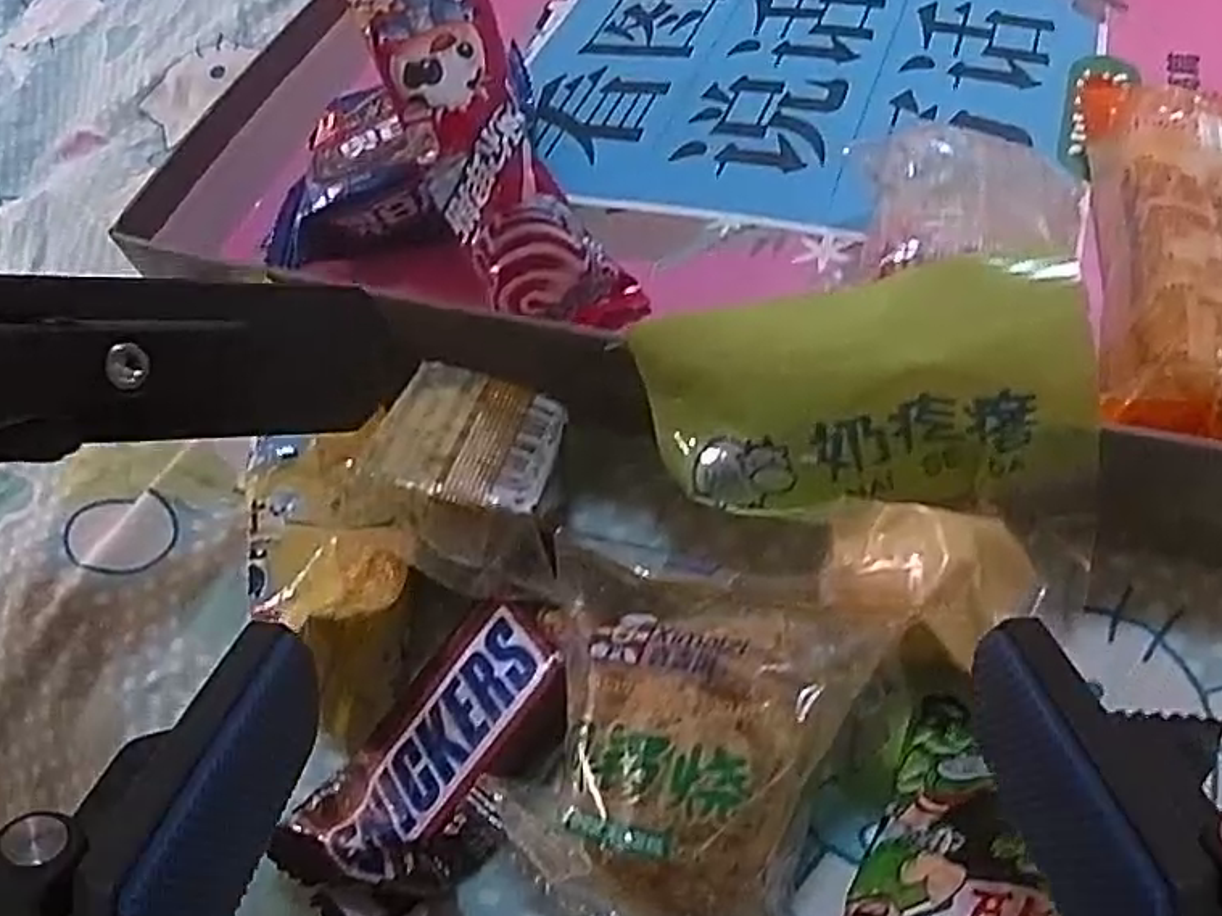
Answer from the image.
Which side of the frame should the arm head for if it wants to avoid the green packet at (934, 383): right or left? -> Left.
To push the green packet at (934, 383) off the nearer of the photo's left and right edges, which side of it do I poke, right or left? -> Left.
